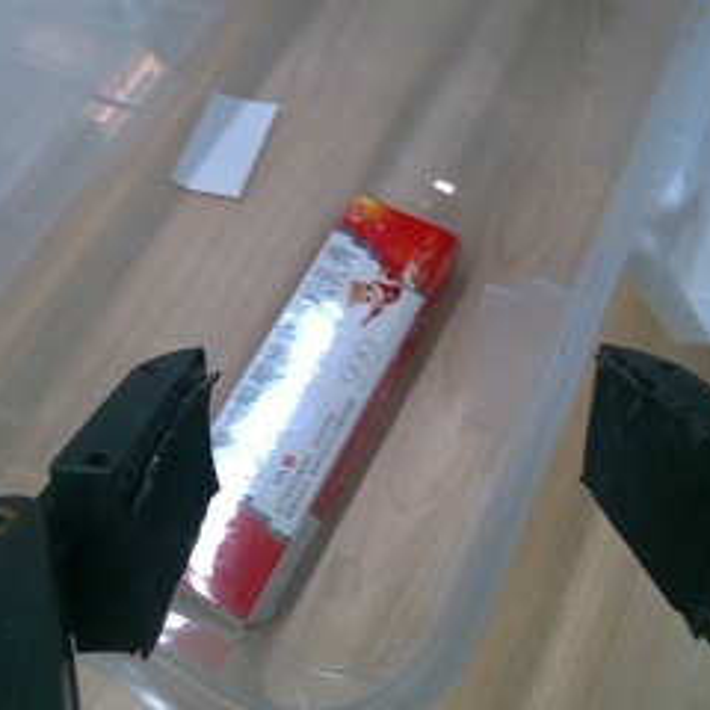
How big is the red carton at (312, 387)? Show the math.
Real size ≈ 13.9 cm
Opposite edges: (207, 599), (400, 213)
Size in the image = sqrt((400 - 207)^2 + (599 - 213)^2) = 432 px
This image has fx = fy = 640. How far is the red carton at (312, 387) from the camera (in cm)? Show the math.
Depth = focal length * real size / size in the image = 640 * 13.9 / 432 = 20.6 cm
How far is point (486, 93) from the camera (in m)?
0.279
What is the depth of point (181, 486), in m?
0.089
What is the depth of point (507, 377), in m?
0.227
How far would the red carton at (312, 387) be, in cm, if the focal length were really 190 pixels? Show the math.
Depth = focal length * real size / size in the image = 190 * 13.9 / 432 = 6.1 cm
